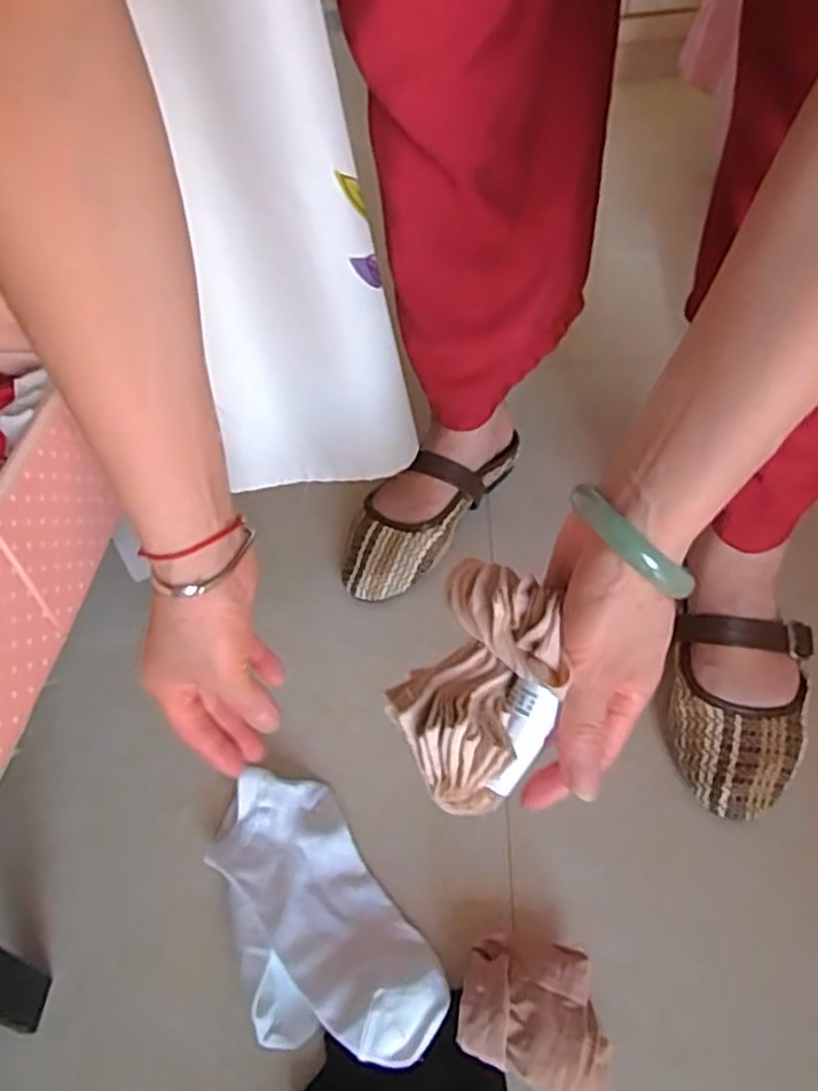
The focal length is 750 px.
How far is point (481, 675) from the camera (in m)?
0.315
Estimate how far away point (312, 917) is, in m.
0.454
